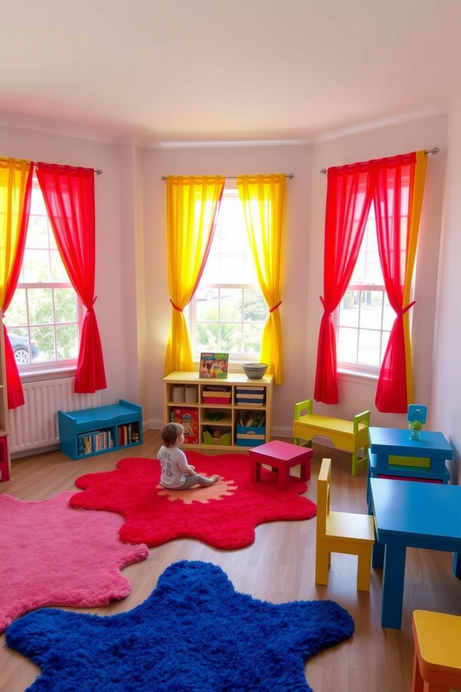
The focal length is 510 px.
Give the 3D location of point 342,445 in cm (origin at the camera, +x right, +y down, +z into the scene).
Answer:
(90, 79, 410)

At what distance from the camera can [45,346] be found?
4.48 metres

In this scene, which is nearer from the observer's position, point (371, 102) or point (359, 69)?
point (359, 69)

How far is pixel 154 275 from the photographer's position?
4980 mm

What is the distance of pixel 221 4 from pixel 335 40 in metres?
0.69

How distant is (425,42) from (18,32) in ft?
7.01

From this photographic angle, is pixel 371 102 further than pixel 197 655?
Yes

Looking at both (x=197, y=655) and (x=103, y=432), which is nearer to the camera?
(x=197, y=655)

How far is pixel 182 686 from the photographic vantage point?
194 centimetres

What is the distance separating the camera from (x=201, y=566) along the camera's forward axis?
8.92 ft

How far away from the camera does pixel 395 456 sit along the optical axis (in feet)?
10.1

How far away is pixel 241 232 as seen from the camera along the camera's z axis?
4.87m

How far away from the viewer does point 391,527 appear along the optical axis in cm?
216

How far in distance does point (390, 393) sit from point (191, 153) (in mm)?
2817

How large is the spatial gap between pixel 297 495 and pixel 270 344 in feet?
5.33

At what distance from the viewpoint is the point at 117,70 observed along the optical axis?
3.13 metres

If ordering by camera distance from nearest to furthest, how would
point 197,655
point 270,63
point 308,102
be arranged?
1. point 197,655
2. point 270,63
3. point 308,102

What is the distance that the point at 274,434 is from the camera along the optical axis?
195 inches

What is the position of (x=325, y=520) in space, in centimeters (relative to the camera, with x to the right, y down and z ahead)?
(47, 86, 254)

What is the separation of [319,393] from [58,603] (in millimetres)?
2765

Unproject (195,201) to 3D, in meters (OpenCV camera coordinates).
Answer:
(-0.33, -1.35, 4.79)

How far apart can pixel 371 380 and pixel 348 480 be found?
0.90 m

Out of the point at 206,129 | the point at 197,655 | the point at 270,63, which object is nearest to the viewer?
the point at 197,655
